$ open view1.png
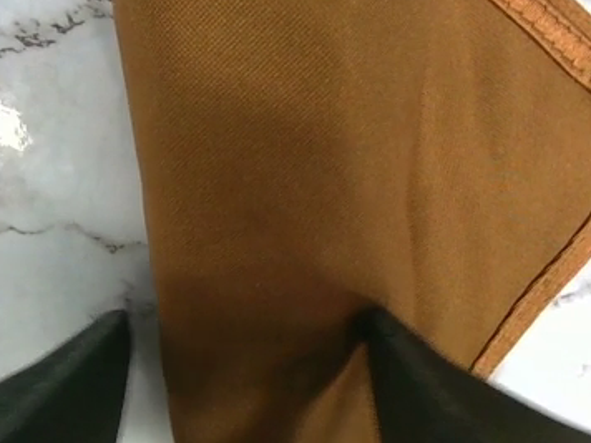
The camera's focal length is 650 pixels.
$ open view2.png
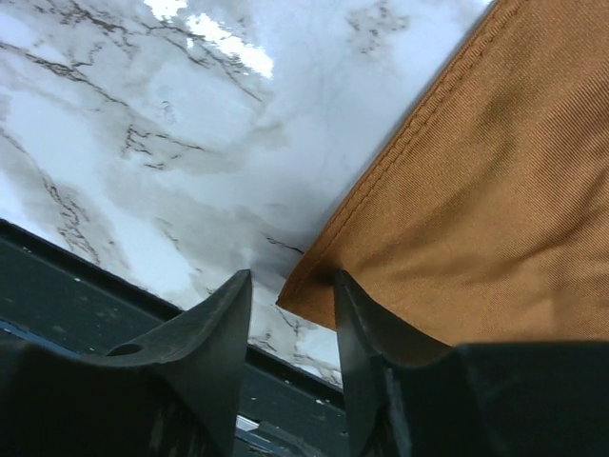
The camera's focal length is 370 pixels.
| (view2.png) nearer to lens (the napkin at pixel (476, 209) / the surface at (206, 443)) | the surface at (206, 443) |
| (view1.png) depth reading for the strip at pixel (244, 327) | 14.0 cm |
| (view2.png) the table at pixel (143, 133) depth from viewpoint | 12.9 cm |
